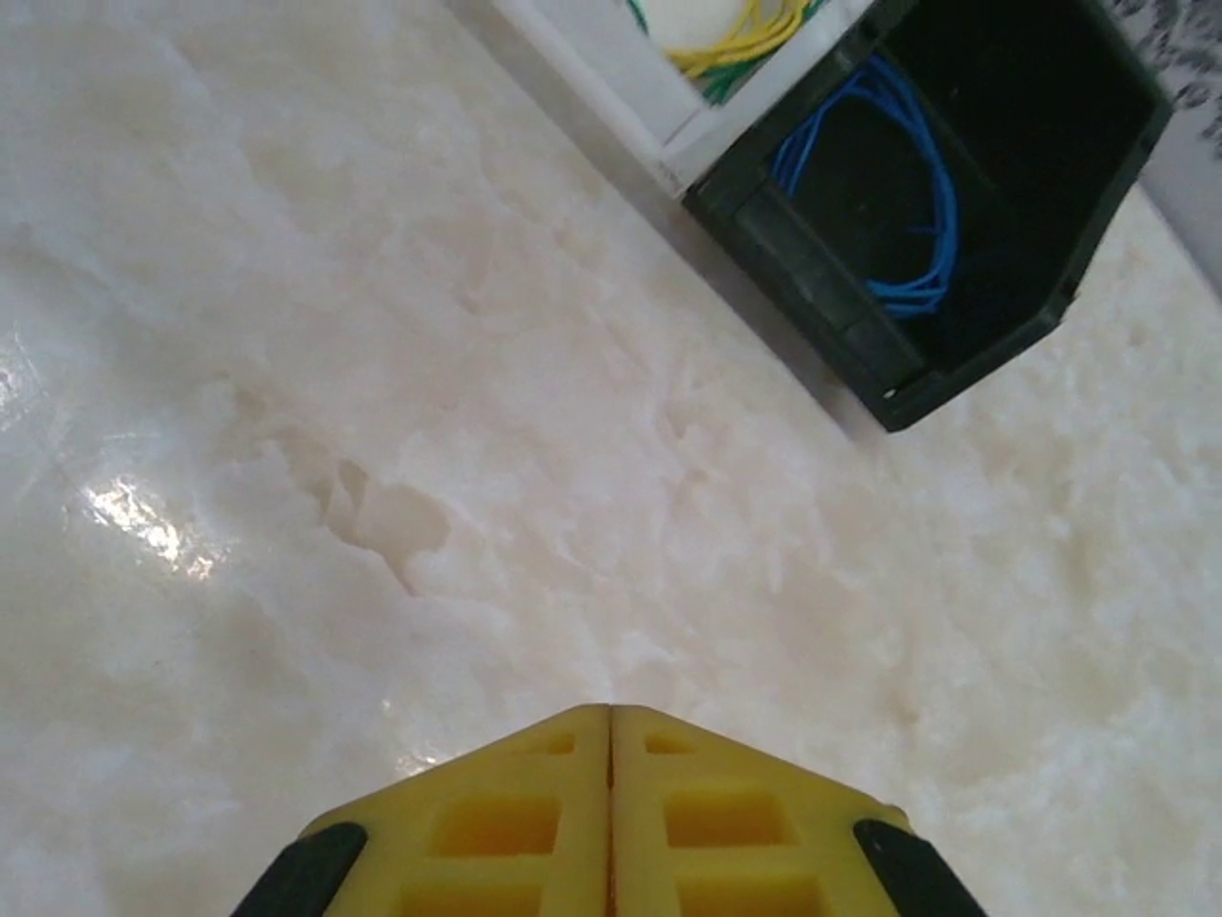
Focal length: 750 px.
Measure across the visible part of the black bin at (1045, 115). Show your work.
True size: about 12.0 cm
Edge pixels: (838, 45), (1070, 301)
Size in pixels = sqrt((1070 - 838)^2 + (301 - 45)^2) = 345 px
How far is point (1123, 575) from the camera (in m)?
0.372
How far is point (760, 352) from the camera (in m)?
0.301
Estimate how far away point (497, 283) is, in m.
0.259
